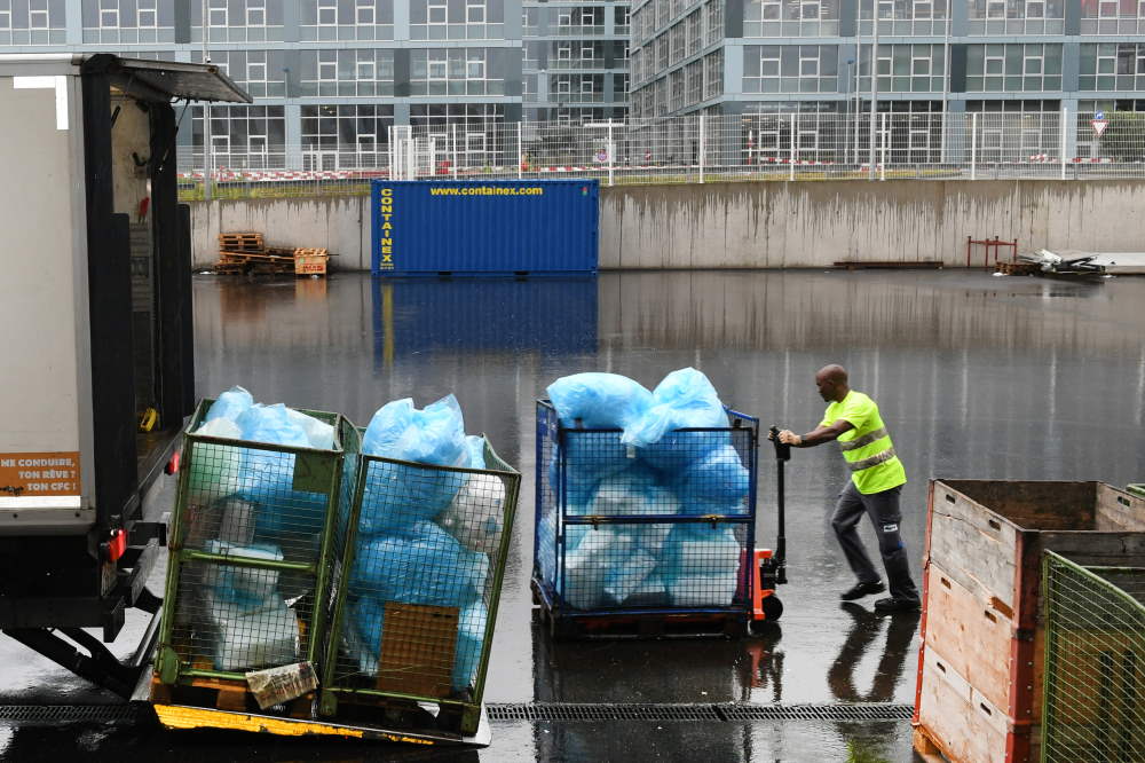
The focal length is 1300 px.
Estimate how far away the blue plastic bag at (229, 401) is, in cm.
602.7
